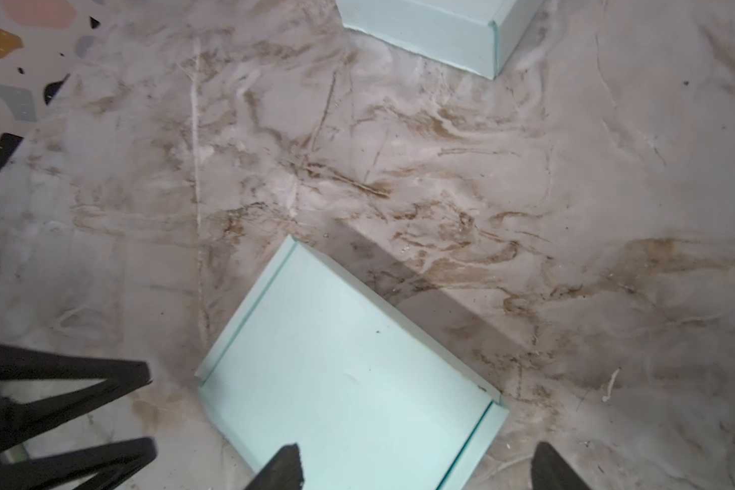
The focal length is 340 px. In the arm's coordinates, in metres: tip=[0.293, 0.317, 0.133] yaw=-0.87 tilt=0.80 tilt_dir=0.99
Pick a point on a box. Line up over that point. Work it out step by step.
Box: at (458, 17)
Going straight down, the gripper lands at: (454, 426)
Gap right in the image ≈ 0.012 m
Gap up in the image ≈ 0.230 m
Image right, in the arm's axes = (cos(yaw), sin(yaw)) = (cos(-0.87), sin(-0.87)) = (0.645, -0.764)
Image up, in the arm's axes = (-sin(yaw), cos(yaw)) = (0.764, 0.645)
Move = gap right × image right + gap up × image up = 0.012 × (0.645, -0.764) + 0.230 × (0.764, 0.645) = (0.183, 0.139) m
Target = tip + move = (0.293, 0.317) + (0.183, 0.139) = (0.476, 0.456) m
Distance to move = √(0.183² + 0.139²) = 0.230 m
Already lined up (within 0.02 m)? 0.230 ≥ 0.02, so no
